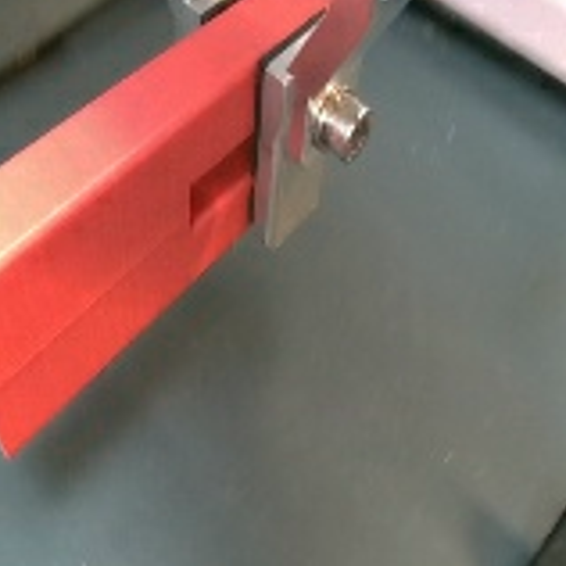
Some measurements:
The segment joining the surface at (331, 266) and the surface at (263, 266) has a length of 0.022 m.
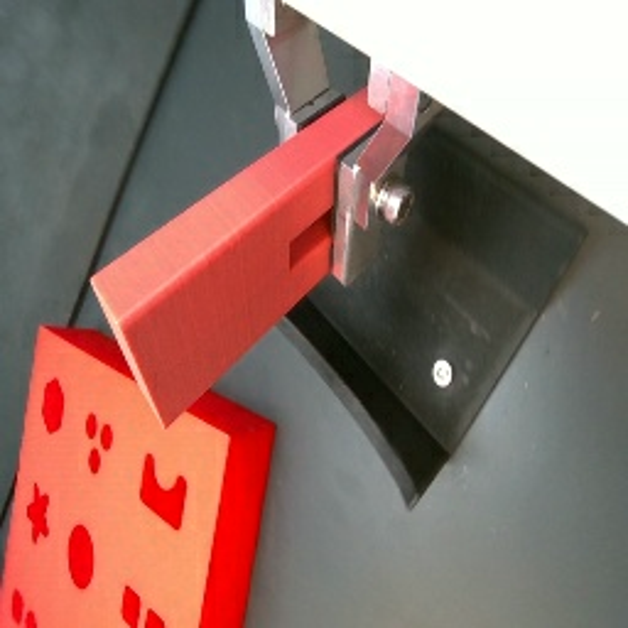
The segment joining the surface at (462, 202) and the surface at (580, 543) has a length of 0.134 m.
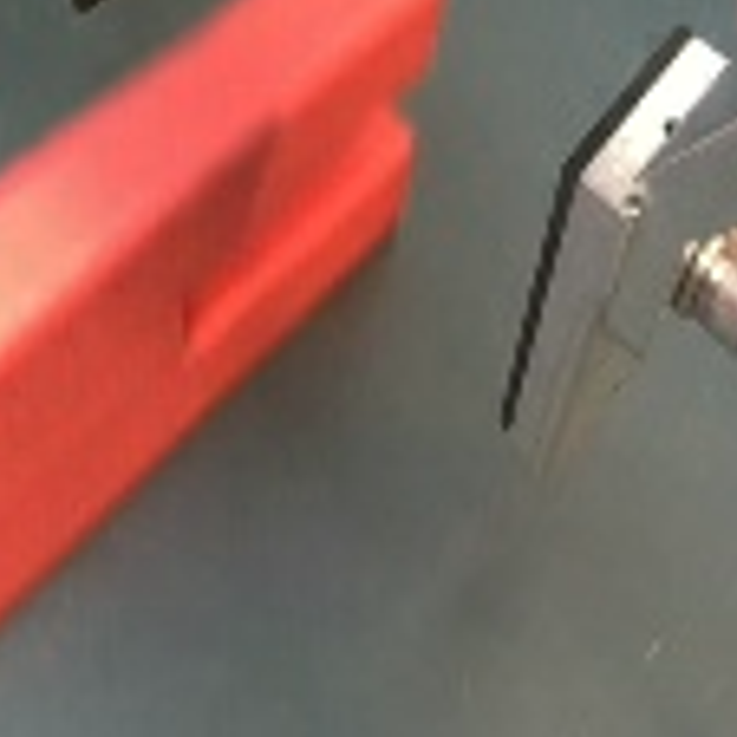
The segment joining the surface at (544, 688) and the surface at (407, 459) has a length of 0.031 m.
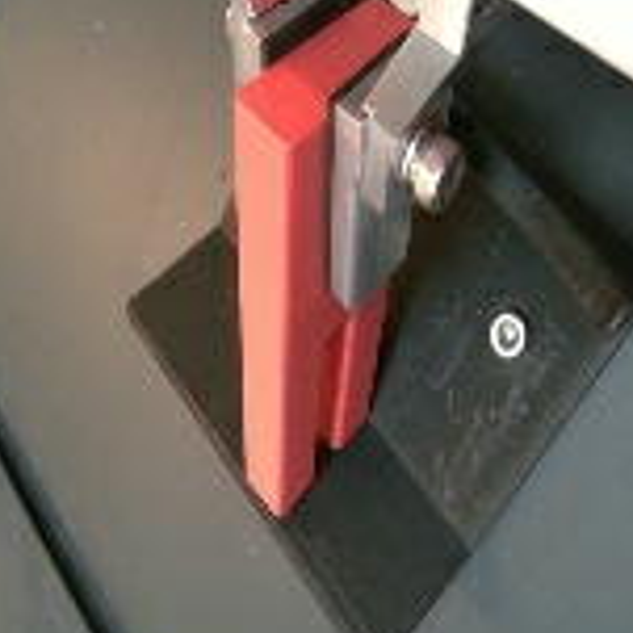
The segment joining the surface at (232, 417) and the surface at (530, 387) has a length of 0.089 m.
